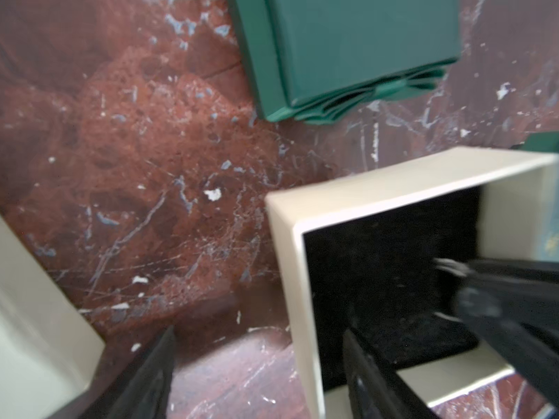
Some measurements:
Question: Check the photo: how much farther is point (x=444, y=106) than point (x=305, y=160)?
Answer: about 0.041 meters

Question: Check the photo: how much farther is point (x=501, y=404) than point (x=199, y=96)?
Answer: about 0.144 meters

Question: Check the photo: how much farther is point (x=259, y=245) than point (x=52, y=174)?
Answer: about 0.037 meters

